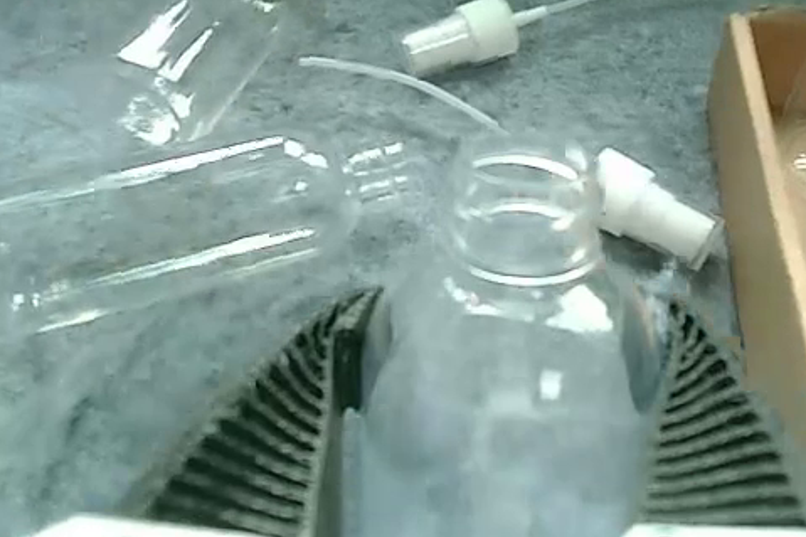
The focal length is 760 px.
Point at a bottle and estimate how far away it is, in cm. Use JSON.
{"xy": [514, 356], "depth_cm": 9.8}
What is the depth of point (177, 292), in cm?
22.1
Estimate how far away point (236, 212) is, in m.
0.240
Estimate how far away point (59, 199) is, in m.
0.242
